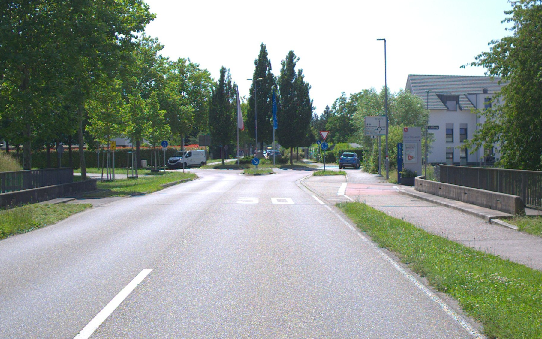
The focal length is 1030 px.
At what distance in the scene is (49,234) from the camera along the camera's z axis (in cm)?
1901

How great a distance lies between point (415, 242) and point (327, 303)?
6.74 meters

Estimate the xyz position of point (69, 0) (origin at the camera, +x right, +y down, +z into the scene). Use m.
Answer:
(-7.58, -6.31, 38.73)

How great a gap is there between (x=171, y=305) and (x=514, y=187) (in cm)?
1900

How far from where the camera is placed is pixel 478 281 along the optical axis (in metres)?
11.0

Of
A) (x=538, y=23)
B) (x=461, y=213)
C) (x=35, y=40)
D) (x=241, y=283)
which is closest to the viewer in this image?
(x=241, y=283)

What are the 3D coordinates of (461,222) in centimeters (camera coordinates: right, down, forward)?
(412, 115, 2224)

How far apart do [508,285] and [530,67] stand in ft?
86.4

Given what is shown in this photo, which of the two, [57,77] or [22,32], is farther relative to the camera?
[57,77]

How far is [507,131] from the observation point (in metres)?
35.8

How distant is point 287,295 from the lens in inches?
418

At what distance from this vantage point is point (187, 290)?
1079cm

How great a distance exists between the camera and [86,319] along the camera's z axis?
8886mm

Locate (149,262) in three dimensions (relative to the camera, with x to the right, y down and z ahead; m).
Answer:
(-1.58, 1.20, 13.37)

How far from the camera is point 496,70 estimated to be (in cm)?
3475

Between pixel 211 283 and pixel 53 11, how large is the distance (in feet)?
109

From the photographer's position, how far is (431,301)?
1019cm

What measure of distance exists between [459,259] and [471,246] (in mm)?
3324

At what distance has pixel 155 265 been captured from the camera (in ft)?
42.7

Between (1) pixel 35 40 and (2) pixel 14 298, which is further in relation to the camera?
(1) pixel 35 40

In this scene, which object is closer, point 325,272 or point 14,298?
point 14,298

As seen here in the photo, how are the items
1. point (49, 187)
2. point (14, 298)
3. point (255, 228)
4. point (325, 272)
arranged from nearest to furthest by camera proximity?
point (14, 298), point (325, 272), point (255, 228), point (49, 187)

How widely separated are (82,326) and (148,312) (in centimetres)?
83
